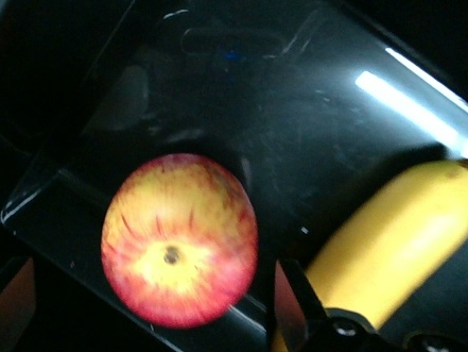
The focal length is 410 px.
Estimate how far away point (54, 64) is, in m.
0.186
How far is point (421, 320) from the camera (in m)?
0.230
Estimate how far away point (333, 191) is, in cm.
22.2
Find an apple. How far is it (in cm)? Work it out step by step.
Pixel: (180, 225)
Edges: (179, 153), (179, 328)
Apparent size = 328 - 153 = 175 px
Actual size ~ 7.5 cm
Depth = focal length * actual size / apparent size = 410 * 7.5 / 175 = 17.6 cm
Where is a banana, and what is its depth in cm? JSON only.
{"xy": [416, 221], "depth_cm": 18.1}
